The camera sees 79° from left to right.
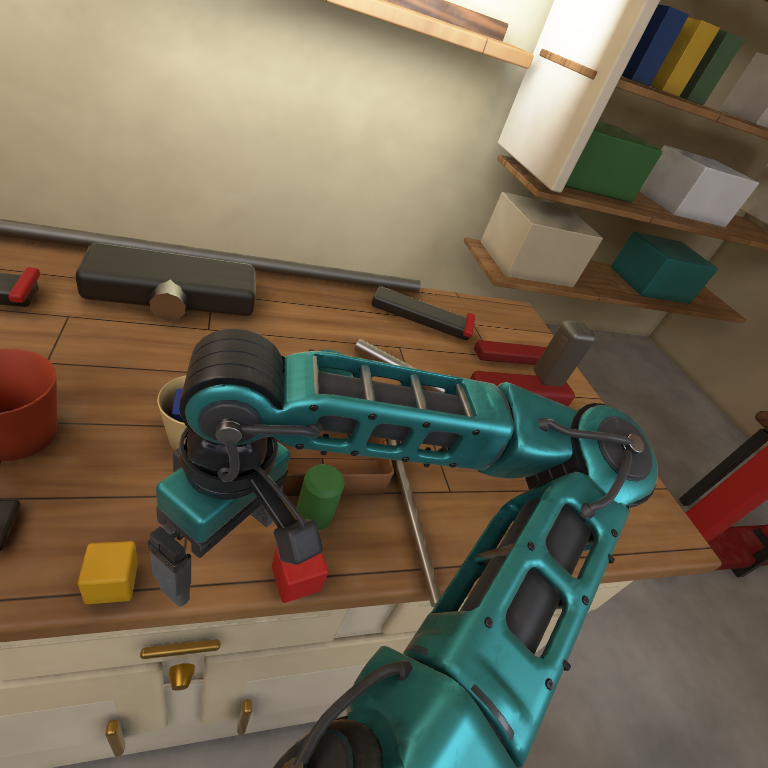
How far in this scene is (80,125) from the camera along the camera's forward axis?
188.6cm

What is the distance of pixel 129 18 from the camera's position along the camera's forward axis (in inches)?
66.74

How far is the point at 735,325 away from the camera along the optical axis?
9.424 ft

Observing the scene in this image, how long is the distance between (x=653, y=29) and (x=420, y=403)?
2042 millimetres

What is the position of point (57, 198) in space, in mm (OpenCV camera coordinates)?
(-1431, -813, 2050)

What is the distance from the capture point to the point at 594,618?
5.292 ft

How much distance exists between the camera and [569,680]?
1.433 m

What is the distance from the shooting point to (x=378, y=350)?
915 millimetres

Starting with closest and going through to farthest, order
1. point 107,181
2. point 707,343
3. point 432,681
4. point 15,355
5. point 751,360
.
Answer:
1. point 432,681
2. point 15,355
3. point 107,181
4. point 751,360
5. point 707,343

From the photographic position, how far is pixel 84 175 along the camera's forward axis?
201.0 cm

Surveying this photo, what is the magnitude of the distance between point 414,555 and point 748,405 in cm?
301.2

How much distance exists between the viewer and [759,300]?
9.028 feet

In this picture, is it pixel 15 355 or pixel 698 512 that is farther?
pixel 698 512

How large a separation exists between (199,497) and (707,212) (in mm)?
2603

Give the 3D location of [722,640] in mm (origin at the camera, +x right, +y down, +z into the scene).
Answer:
(1221, 925, 1688)

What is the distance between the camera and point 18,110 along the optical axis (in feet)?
5.949

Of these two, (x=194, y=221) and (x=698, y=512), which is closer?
(x=698, y=512)

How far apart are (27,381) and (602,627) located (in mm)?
1769

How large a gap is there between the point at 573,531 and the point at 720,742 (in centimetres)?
171.0

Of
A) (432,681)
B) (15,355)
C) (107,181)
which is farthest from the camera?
(107,181)

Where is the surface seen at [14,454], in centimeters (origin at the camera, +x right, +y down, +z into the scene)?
(-45.4, 8.7, 57.5)

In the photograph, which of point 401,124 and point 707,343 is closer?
point 401,124

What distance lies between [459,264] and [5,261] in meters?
2.211
